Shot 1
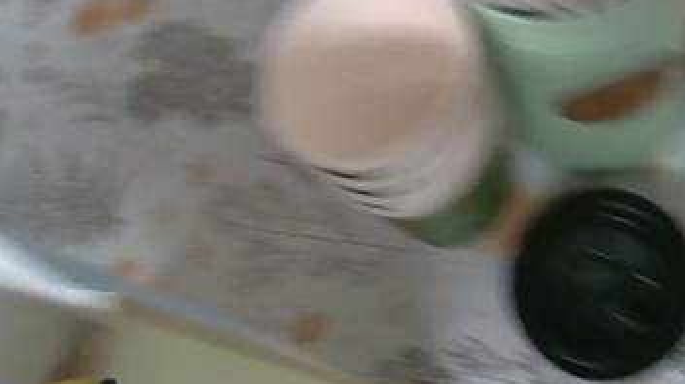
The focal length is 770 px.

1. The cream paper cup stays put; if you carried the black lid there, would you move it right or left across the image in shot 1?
Left
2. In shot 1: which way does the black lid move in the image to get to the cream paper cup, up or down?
Up
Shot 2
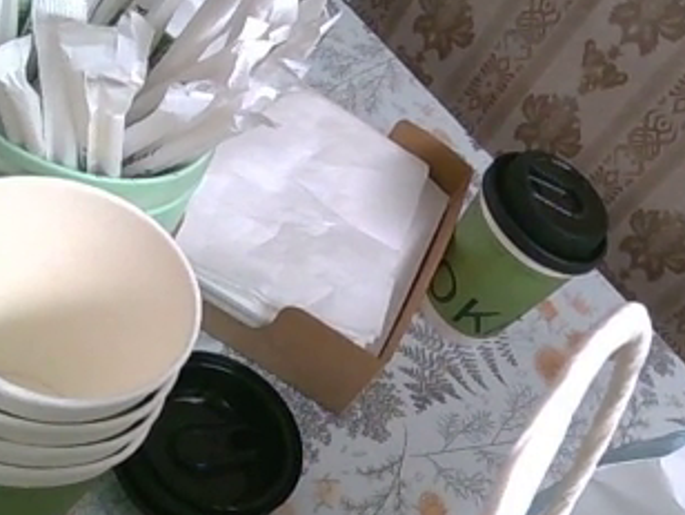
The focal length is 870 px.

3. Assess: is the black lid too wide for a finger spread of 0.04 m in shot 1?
Yes
